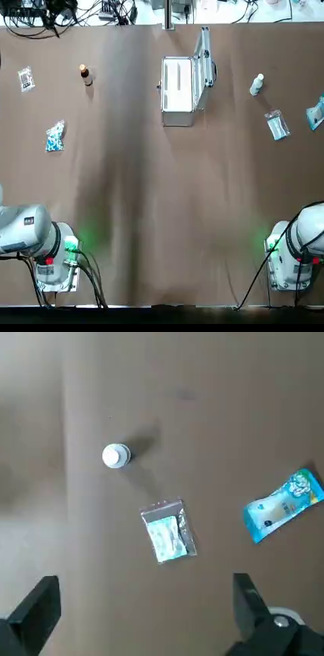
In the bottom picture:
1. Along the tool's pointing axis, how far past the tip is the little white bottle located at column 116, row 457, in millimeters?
373 millimeters.
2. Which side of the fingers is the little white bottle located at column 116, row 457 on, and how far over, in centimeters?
7.9 centimeters to the left.
